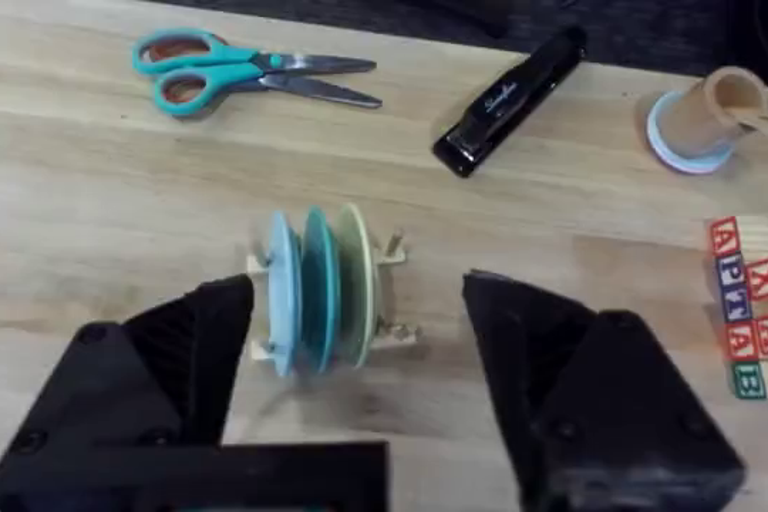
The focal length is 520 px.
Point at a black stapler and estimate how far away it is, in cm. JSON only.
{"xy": [511, 98], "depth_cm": 41.8}
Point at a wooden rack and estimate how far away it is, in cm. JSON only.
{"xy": [394, 255], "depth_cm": 42.9}
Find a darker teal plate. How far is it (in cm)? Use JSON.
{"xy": [317, 285], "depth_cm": 31.7}
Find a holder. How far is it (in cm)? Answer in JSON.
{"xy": [697, 121], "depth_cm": 43.4}
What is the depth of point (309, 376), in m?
0.41
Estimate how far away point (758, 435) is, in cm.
41.8
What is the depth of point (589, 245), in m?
0.45
